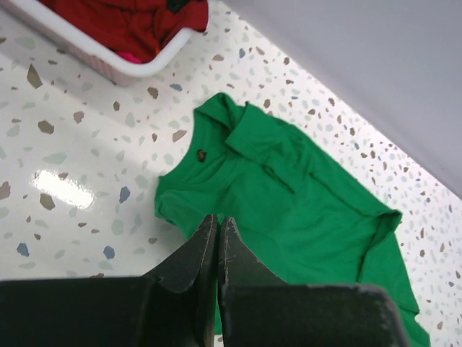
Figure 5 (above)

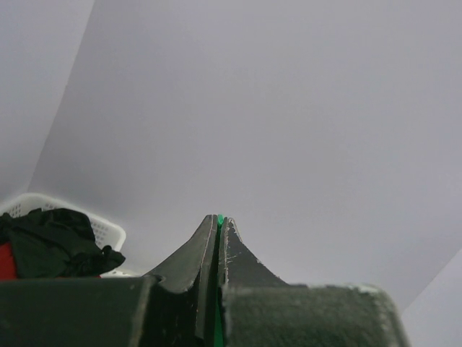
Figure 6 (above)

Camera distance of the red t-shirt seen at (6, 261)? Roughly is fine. 19 in
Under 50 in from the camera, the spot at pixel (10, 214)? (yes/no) Yes
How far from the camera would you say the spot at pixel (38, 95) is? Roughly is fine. 21 in
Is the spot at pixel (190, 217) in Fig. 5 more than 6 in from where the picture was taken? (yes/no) Yes
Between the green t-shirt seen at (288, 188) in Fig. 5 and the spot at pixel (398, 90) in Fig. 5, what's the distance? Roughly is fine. 13 in
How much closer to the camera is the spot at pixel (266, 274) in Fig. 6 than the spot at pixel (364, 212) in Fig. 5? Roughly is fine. 18 in
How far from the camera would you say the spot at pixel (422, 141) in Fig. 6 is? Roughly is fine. 28 in
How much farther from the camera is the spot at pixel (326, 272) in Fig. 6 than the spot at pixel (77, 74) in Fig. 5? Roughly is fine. 19 in
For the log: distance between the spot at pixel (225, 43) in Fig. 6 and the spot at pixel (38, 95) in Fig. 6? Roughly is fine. 15 in
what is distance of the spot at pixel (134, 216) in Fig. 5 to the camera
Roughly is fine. 14 in
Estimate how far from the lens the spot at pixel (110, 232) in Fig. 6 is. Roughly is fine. 29 in
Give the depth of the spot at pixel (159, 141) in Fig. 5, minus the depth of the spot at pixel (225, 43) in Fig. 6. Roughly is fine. -8 in
